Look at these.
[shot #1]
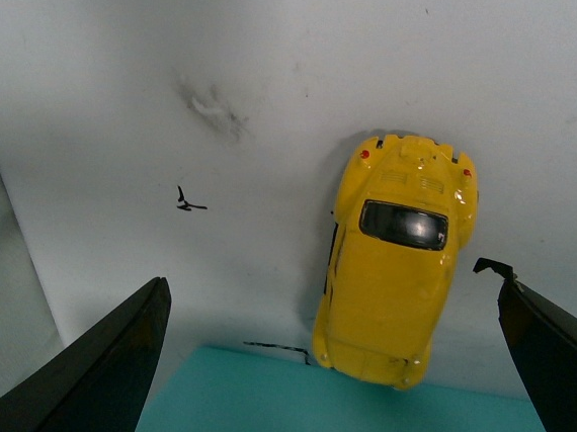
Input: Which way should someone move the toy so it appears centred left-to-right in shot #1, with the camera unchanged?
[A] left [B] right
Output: A
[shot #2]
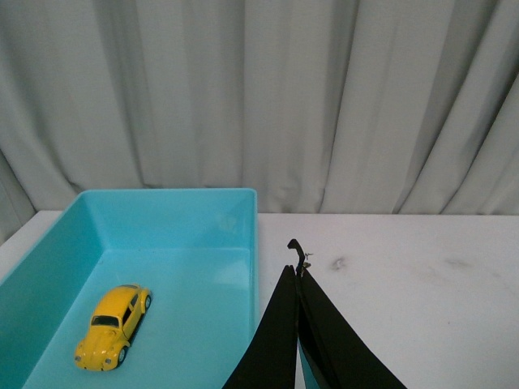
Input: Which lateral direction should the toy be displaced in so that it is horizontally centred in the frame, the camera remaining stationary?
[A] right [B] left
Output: A
